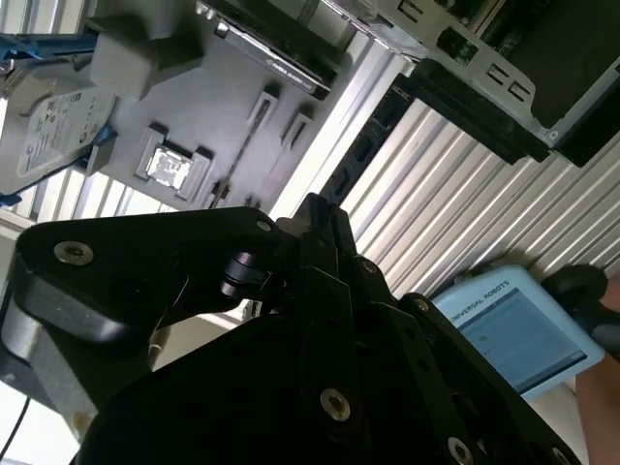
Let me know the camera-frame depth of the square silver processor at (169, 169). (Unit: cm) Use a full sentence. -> From the lens, the square silver processor at (169, 169) is about 36.7 centimetres away.
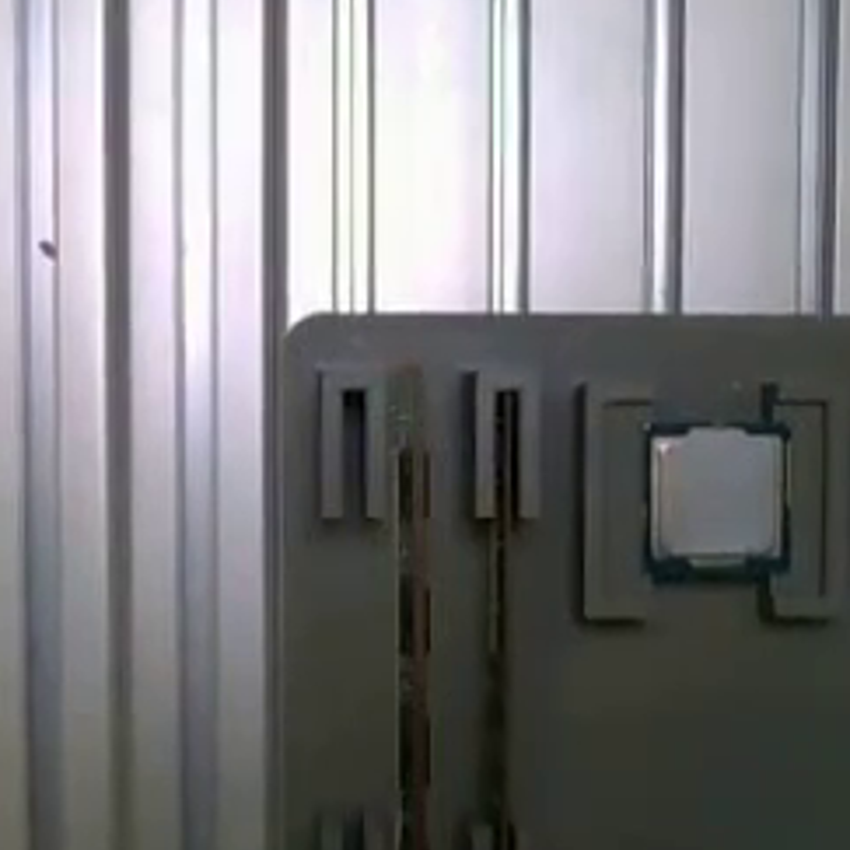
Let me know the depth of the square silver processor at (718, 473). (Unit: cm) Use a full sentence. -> From the lens, the square silver processor at (718, 473) is about 33.3 centimetres away.
